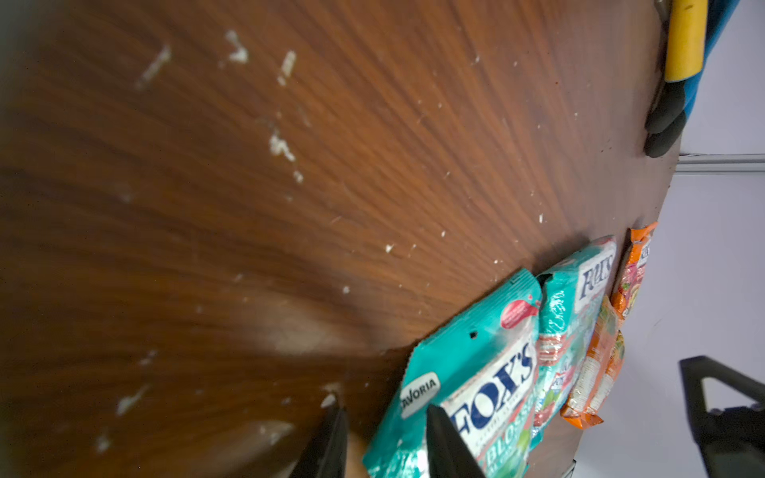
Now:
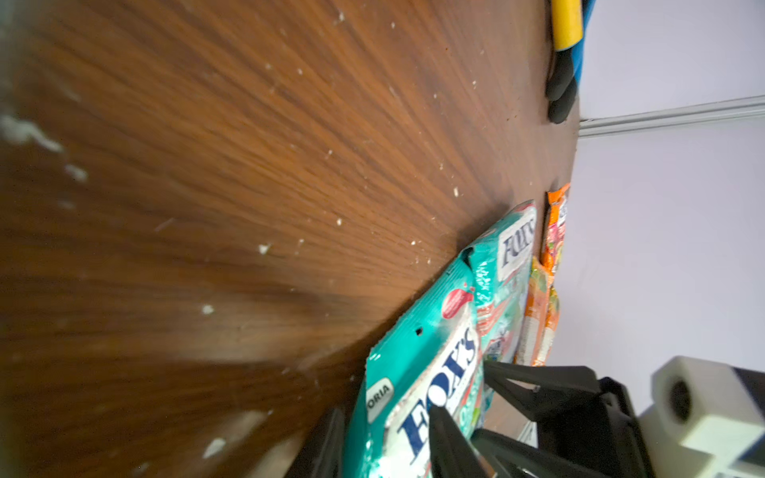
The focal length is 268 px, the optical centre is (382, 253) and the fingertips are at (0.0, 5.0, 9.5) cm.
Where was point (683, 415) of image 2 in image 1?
out of view
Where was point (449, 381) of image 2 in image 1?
[499, 393]
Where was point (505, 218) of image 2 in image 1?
[583, 250]
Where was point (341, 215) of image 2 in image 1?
[446, 228]
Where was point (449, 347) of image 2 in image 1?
[504, 358]
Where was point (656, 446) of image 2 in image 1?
out of view
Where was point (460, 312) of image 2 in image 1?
[521, 325]
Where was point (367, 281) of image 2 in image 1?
[454, 289]
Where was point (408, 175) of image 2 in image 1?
[503, 199]
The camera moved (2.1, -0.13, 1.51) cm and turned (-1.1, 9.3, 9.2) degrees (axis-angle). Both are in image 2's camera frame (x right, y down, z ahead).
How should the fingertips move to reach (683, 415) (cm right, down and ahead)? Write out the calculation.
Match in image 1: out of view, so can't triangulate
Depth ≈ 13.8 cm
Right of the camera ≈ 15.7 cm
Down from the camera ≈ 7.8 cm
Offset = (right, down, depth) − fingertips = (15.7, 7.8, 13.8) − (0.0, 5.0, 9.5) = (15.7, 2.8, 4.3) cm
Between the fingers? no
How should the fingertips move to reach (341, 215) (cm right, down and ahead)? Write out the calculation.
Match in image 1: (446, 228)
Lens distortion: small
Corrected for the turn = (446, 228) rotated by (1.1, -9.3, -9.2) degrees = (397, 217)
Shift in x = 397 − 341 = 56 px
Pixels from centre = 397 − 382 = 15 px
Depth = (focal length × move right − pixels from centre × move ahead) / shift = (268 × 2.1 − 15 × 1.51) / 56 = (562.8 − 22.65) / 56 = 540.15 / 56 = 9.6 cm
Right of the camera = (x − centre x) × depth / focal length = (341 − 382) × 9.6 / 268 = -1.5 cm
Down from the camera = (y − centre y) × depth / focal length = (215 − 253) × 9.6 / 268 = -1.4 cm
Offset = (right, down, depth) − fingertips = (-1.5, -1.4, 9.6) − (0.0, 5.0, 9.5) = (-1.5, -6.4, 0.1) cm
Between the fingers? no
